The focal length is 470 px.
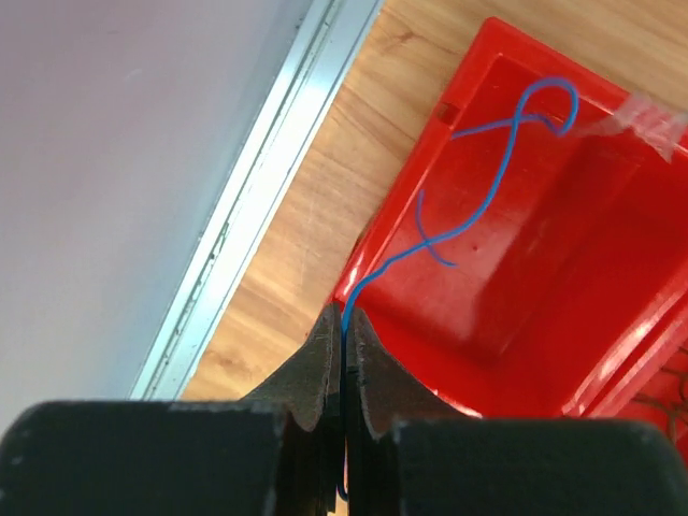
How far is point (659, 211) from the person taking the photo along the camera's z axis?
0.20 meters

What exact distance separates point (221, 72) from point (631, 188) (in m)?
0.21

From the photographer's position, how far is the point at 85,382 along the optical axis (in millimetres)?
261

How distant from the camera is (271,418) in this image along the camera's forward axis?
0.112ft

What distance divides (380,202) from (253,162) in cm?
8.3

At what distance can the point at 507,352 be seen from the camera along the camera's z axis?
273 millimetres

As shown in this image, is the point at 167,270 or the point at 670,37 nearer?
the point at 670,37

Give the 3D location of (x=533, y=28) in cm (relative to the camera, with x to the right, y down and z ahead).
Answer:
(9.3, -11.2, 22.6)

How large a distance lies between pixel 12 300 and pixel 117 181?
0.185 feet

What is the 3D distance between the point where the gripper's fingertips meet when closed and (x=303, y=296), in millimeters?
142

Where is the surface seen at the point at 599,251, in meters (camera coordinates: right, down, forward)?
(0.129, -0.004, 0.233)

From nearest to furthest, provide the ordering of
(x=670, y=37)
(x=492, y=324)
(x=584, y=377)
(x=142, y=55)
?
(x=142, y=55) < (x=584, y=377) < (x=670, y=37) < (x=492, y=324)

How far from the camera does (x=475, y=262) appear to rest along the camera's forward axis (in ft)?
0.87

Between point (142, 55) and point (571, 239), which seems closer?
point (142, 55)

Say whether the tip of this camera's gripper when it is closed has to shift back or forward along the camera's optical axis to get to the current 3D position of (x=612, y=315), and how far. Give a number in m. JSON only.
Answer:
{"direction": "forward", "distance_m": 0.049}

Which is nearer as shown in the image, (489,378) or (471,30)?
(471,30)

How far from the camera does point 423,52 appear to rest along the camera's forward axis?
23.6 centimetres

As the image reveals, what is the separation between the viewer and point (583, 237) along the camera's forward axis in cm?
25.0

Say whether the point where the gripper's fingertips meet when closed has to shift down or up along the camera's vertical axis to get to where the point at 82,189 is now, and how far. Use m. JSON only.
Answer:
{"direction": "up", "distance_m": 0.043}

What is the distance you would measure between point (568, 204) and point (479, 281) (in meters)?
0.06

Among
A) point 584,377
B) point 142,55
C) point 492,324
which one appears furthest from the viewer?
point 492,324

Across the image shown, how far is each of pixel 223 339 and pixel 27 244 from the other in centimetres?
16.8

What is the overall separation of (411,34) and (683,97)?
137 mm

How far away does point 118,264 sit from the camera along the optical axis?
223mm

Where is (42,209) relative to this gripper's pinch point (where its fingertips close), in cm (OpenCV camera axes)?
(-9.6, -3.4, -0.1)

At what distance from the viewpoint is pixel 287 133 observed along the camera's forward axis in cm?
27.1

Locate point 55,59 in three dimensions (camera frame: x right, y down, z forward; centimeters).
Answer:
(-7.5, -5.1, 12.0)
